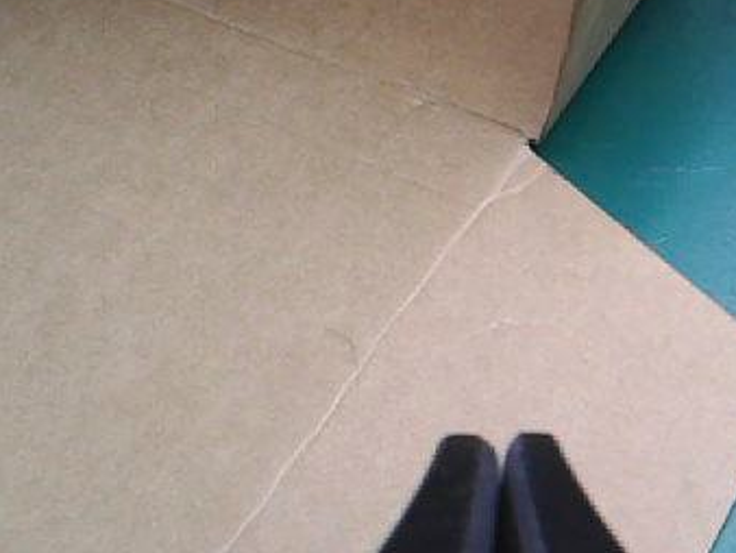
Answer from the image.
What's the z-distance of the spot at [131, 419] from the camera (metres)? 0.300 m
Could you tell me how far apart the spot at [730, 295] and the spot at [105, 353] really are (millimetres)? 175 mm
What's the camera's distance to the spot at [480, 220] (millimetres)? 314 mm
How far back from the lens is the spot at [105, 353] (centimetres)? 31.5 cm
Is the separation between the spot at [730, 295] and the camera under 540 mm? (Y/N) Y
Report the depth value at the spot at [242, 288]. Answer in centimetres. 31.8 cm
